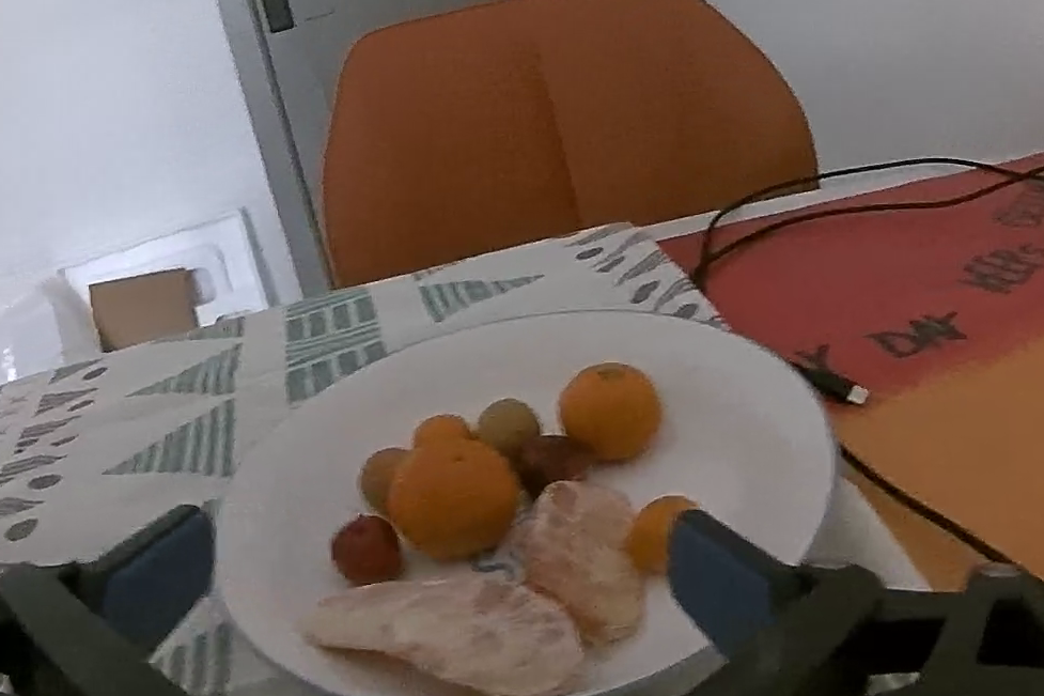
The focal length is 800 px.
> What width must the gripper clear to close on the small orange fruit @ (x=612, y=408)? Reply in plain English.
Close to 3.7 centimeters.
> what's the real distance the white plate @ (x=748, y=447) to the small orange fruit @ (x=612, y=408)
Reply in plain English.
Around 5.3 centimeters.
